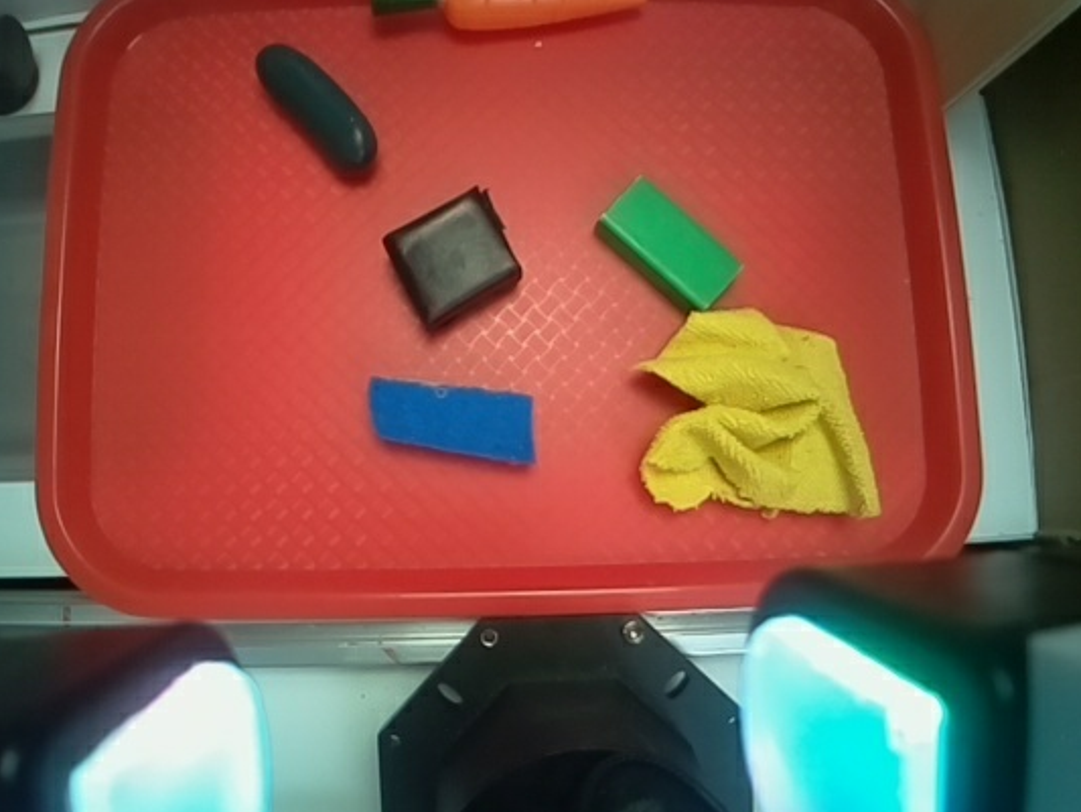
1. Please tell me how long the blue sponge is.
0.067 m.
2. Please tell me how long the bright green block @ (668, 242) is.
0.062 m.
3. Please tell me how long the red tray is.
0.408 m.
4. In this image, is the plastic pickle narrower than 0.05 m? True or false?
True.
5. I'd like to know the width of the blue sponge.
0.029 m.
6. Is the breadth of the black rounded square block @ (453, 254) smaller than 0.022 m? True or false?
False.
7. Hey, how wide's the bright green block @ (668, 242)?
0.033 m.
